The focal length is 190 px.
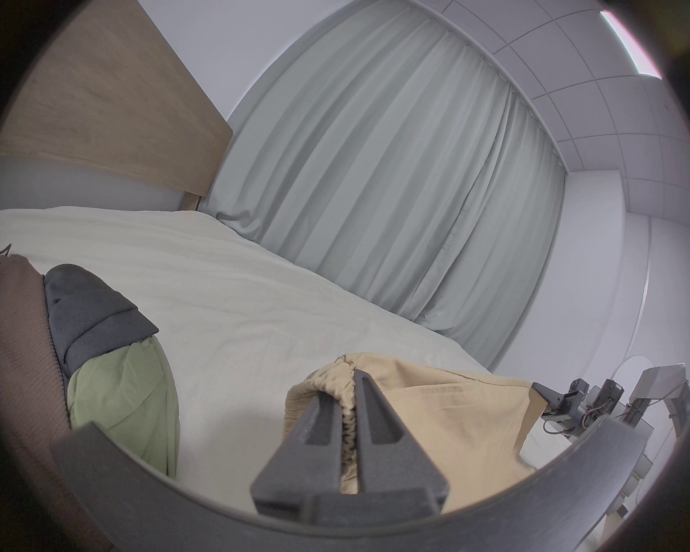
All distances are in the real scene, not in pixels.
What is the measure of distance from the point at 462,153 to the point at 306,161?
1.03 metres

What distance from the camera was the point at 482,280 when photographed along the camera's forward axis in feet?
4.02

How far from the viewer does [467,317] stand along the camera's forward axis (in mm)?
1306

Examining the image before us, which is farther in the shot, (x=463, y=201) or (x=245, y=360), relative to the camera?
(x=463, y=201)

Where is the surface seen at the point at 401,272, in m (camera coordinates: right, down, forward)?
(0.359, -0.027, 1.145)

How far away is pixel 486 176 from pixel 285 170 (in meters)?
1.32

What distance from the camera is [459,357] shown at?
888 mm

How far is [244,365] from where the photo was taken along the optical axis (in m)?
0.21

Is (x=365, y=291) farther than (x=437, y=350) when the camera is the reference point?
Yes

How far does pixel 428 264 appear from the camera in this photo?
3.763 ft

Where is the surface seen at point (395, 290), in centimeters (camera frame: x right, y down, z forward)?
(32.6, 9.4, 118.5)

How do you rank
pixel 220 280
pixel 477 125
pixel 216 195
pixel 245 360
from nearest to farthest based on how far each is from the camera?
pixel 245 360
pixel 220 280
pixel 216 195
pixel 477 125

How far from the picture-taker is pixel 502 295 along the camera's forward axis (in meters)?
1.31

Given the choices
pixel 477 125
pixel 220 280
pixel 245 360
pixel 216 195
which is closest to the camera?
pixel 245 360

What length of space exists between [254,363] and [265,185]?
90.9 centimetres

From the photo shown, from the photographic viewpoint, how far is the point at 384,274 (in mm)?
1118

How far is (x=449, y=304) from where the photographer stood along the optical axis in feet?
4.03

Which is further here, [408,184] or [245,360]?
[408,184]

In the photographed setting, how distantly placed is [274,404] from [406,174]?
3.866 feet

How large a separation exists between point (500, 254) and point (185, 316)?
1.76 meters

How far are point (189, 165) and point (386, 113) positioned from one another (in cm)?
104.1

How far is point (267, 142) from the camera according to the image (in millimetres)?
778

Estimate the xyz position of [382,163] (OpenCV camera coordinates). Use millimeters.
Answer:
(216, -649, 957)
